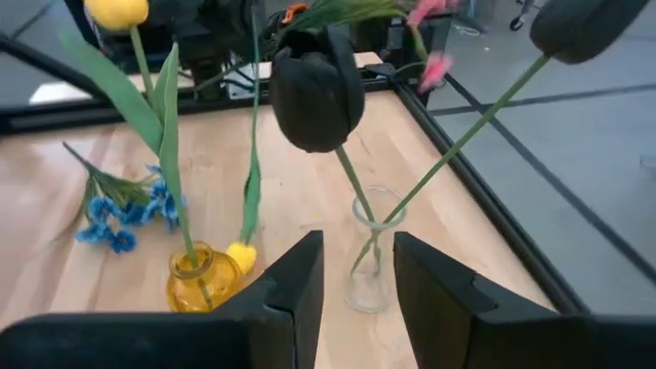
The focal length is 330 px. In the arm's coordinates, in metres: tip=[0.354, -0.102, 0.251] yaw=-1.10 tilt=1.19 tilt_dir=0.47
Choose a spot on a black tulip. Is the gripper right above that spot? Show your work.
Black tulip: at (315, 82)
Where the gripper would land: below the image
Error right in the image ≈ -0.019 m
Error up in the image ≈ 0.113 m
Image right, in the arm's axes = (cos(yaw), sin(yaw)) = (cos(-1.10), sin(-1.10)) = (0.454, -0.891)
Image up, in the arm's axes = (-sin(yaw), cos(yaw)) = (0.891, 0.454)
Move = error right × image right + error up × image up = -0.019 × (0.454, -0.891) + 0.113 × (0.891, 0.454) = (0.092, 0.068) m
New position = tip + move = (0.354, -0.102) + (0.092, 0.068) = (0.446, -0.034) m
Distance to move = √(0.092² + 0.068²) = 0.114 m
Lined up (within 0.02 m)? 0.114 ≥ 0.02, so no
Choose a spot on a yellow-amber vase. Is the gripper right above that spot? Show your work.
Yellow-amber vase: at (201, 286)
Where the gripper would land: below the image
Error right in the image ≈ -0.116 m
Error up in the image ≈ 0.075 m
Image right, in the arm's axes = (cos(yaw), sin(yaw)) = (cos(-1.10), sin(-1.10)) = (0.454, -0.891)
Image up, in the arm's axes = (-sin(yaw), cos(yaw)) = (0.891, 0.454)
Move = error right × image right + error up × image up = -0.116 × (0.454, -0.891) + 0.075 × (0.891, 0.454) = (0.014, 0.137) m
New position = tip + move = (0.354, -0.102) + (0.014, 0.137) = (0.368, 0.035) m
Distance to move = √(0.014² + 0.137²) = 0.138 m
Lined up (within 0.02 m)? 0.138 ≥ 0.02, so no
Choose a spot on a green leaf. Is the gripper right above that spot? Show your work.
Green leaf: at (100, 71)
Where the gripper would land: below the image
Error right in the image ≈ -0.147 m
Error up in the image ≈ 0.122 m
Image right, in the arm's axes = (cos(yaw), sin(yaw)) = (cos(-1.10), sin(-1.10)) = (0.454, -0.891)
Image up, in the arm's axes = (-sin(yaw), cos(yaw)) = (0.891, 0.454)
Move = error right × image right + error up × image up = -0.147 × (0.454, -0.891) + 0.122 × (0.891, 0.454) = (0.042, 0.186) m
New position = tip + move = (0.354, -0.102) + (0.042, 0.186) = (0.396, 0.084) m
Distance to move = √(0.042² + 0.186²) = 0.191 m
Lined up (within 0.02 m)? 0.191 ≥ 0.02, so no
